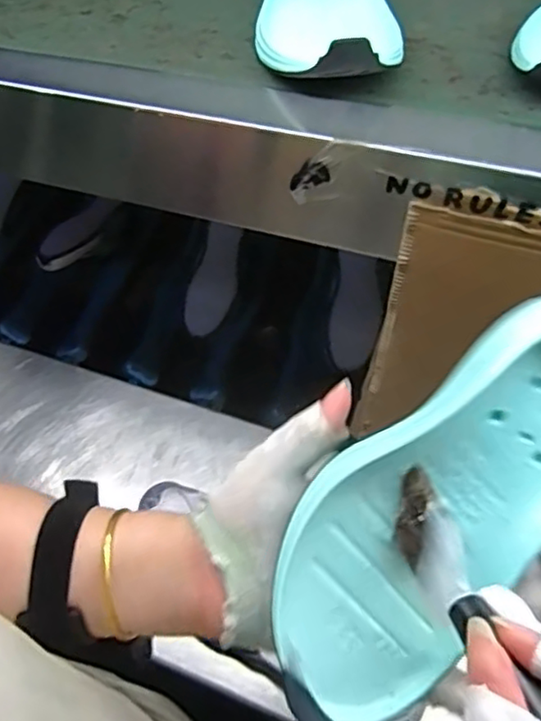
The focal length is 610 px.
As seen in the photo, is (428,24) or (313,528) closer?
(313,528)

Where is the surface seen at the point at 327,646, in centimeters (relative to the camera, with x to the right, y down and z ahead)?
(2.2, 12.3, 31.8)

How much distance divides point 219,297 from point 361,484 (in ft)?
1.70

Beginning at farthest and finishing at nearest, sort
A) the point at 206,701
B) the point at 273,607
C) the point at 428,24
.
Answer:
the point at 206,701, the point at 428,24, the point at 273,607

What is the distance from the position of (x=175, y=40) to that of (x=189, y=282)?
419 millimetres

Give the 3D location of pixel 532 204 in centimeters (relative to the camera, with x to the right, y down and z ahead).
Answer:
(13.9, -8.7, 34.4)

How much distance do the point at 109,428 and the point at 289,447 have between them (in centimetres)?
41.2

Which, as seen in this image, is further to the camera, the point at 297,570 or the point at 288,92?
the point at 288,92

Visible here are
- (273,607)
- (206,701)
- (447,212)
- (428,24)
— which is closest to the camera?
(273,607)

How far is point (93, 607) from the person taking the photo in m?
0.33

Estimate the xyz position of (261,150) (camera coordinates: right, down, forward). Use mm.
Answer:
(-9, -211, 590)

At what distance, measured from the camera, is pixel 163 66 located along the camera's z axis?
38.2 centimetres

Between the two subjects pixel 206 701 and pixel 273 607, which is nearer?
pixel 273 607

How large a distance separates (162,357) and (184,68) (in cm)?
47.5

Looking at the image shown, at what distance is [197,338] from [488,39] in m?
0.52

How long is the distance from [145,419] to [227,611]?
397mm

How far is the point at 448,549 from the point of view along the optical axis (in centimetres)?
29.2

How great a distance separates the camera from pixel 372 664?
318mm

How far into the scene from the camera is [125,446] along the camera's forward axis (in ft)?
2.23

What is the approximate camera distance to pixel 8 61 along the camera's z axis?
14.97 inches

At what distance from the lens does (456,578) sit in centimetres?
28.7

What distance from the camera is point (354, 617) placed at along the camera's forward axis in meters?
0.32

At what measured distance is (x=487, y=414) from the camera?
305 millimetres
